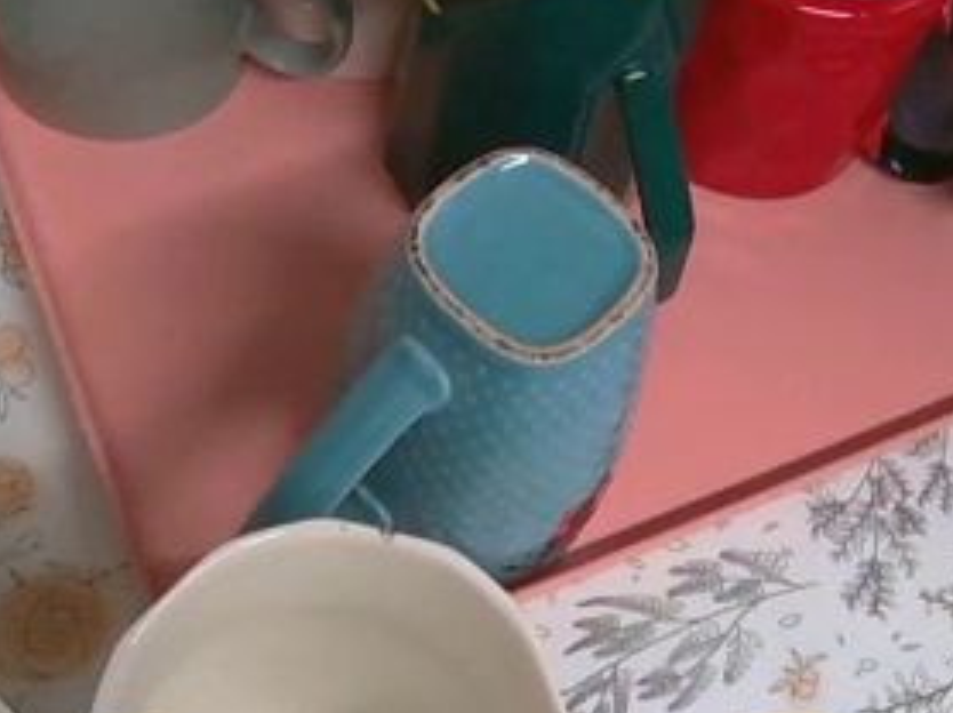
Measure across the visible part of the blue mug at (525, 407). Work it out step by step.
Actual size ≈ 6.8 cm
Endpoints: (361, 319), (615, 456)
Size in the image = √((615 − 361)² + (456 − 319)²) = 289 px
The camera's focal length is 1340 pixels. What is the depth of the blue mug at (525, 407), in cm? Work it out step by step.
Distance from the camera = focal length × actual size / size in the image = 1340 × 6.8 / 289 = 31.5 cm
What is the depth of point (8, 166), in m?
0.401
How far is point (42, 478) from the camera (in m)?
0.358
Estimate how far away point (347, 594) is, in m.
0.251
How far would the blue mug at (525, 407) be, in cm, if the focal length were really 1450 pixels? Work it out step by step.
Distance from the camera = focal length × actual size / size in the image = 1450 × 6.8 / 289 = 34.1 cm
